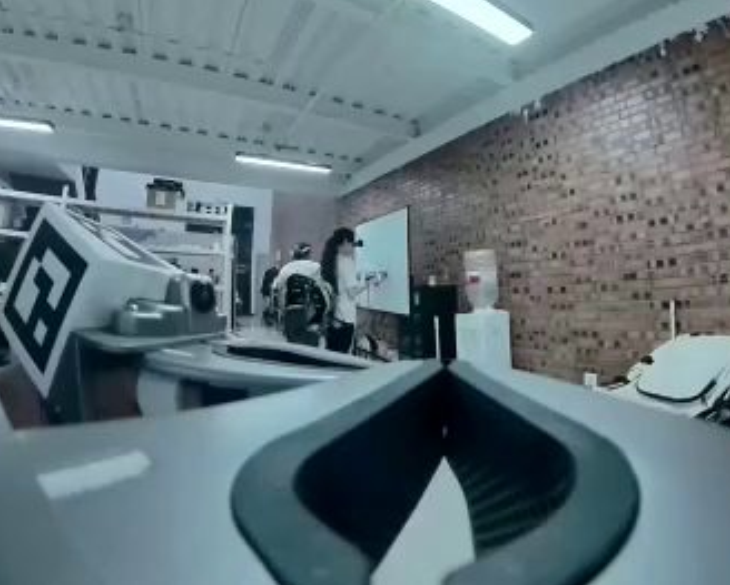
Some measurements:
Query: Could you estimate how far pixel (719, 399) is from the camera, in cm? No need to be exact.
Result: I'd estimate 48 cm.
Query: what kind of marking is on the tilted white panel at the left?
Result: A black-and-white square fiducial-style marker
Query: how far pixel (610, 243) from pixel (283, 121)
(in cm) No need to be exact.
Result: Best guess: 354 cm.
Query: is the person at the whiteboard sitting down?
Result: No, they're standing.
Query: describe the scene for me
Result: A workshop-like room seen from a low camera, with dark curved gripper fingers up close in front. Further back, people are near a whiteboard, with storage shelves on the left and a water dispenser by the brick wall on the right. Strip lights hang from a pale ceiling.
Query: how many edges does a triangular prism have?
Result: A triangular prism has nine edges.
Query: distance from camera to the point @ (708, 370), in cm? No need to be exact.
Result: Maybe 57 cm.
